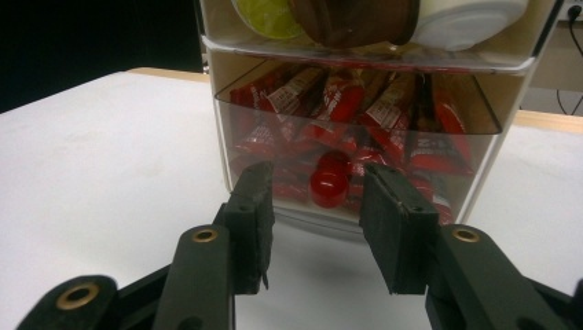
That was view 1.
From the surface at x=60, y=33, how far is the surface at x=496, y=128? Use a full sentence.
Measured in 3D, the distance from the surface at x=60, y=33 to the surface at x=496, y=128 is 723 mm.
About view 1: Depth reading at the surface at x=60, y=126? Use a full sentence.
The range from the camera to the surface at x=60, y=126 is 297 mm.
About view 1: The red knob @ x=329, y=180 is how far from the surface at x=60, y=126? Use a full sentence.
The distance from the surface at x=60, y=126 to the red knob @ x=329, y=180 is 316 mm.
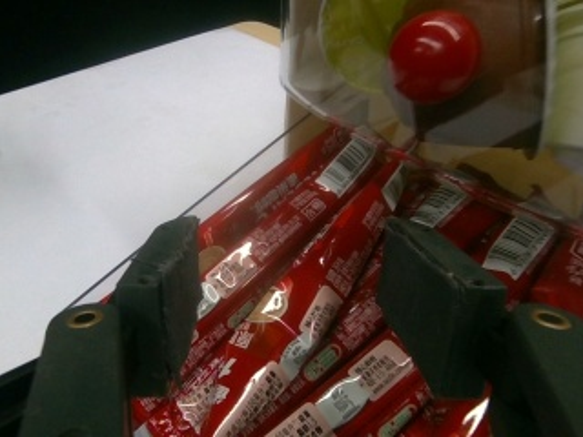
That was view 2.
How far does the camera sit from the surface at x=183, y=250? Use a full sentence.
Along the camera's viewing axis, the surface at x=183, y=250 is 81 mm out.
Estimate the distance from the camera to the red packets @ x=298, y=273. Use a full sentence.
The red packets @ x=298, y=273 are at a depth of 127 mm.
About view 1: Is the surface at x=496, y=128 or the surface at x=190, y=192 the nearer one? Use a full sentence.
Depth-wise, of the surface at x=496, y=128 and the surface at x=190, y=192, the nearer is the surface at x=496, y=128.
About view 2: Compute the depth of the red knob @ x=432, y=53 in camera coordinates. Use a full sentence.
Measured from the camera, the red knob @ x=432, y=53 is 78 mm away.
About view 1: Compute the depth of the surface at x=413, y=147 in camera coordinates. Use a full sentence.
The surface at x=413, y=147 is at a depth of 131 mm.
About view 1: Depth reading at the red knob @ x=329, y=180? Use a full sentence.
The red knob @ x=329, y=180 lies at roughly 100 mm from the camera.
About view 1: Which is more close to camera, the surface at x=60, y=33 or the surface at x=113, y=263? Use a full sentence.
Comparing how far the surface at x=60, y=33 and the surface at x=113, y=263 are from the camera, the nearer is the surface at x=113, y=263.
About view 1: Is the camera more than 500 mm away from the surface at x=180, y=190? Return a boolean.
False
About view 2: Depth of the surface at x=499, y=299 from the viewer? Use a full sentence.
The z-distance from the camera to the surface at x=499, y=299 is 71 mm.
